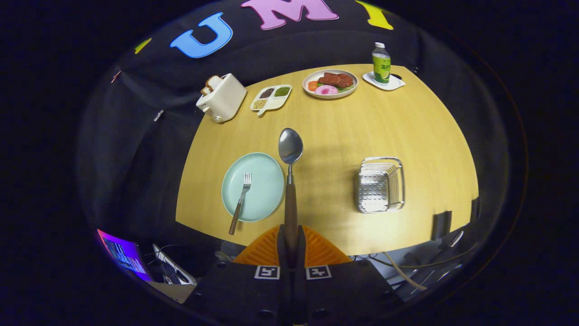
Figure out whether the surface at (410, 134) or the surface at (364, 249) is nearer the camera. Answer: the surface at (364, 249)
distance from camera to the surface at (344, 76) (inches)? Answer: 16.3 inches
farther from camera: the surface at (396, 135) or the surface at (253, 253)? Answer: the surface at (396, 135)
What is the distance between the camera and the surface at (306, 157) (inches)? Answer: 14.9 inches
